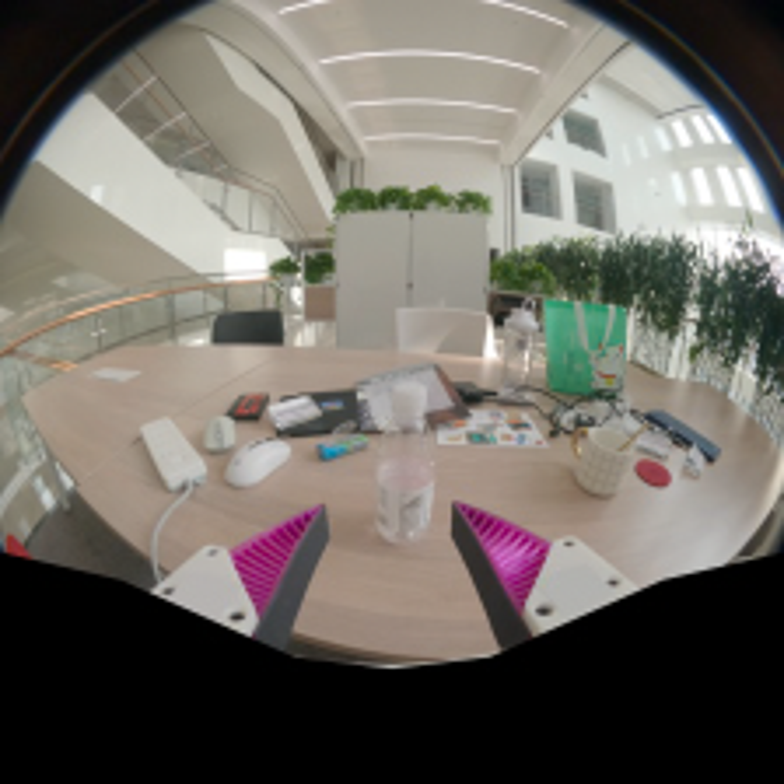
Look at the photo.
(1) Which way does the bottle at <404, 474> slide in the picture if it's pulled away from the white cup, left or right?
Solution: left
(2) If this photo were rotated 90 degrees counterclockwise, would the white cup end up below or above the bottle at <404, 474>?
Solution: above
